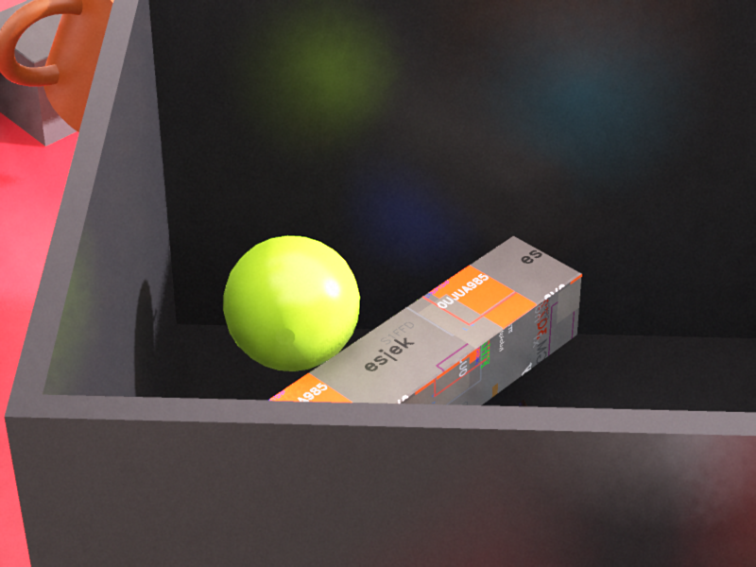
lens-to-spot at pixel column 2, row 560 distance (millimetres): 829
farther from viewpoint the spot at pixel column 287, row 376 vs the spot at pixel column 252, row 414: spot at pixel column 287, row 376
depth to the spot at pixel column 643, row 366 (millimetres): 930
the spot at pixel column 263, row 275 distance to camera (millimetres): 794
